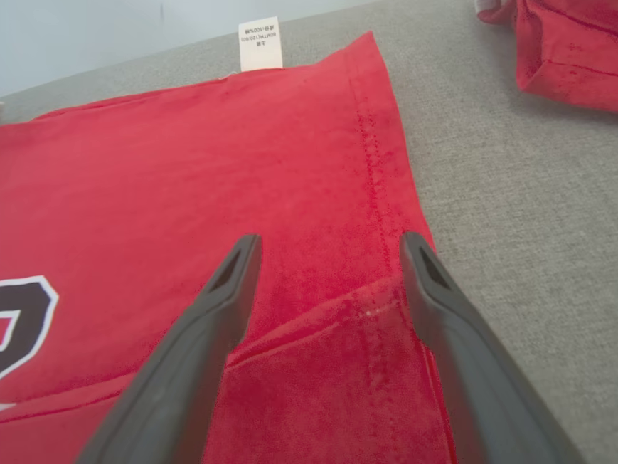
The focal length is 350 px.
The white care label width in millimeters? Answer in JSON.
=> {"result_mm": 26}
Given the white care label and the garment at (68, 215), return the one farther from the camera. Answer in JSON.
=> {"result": "white care label"}
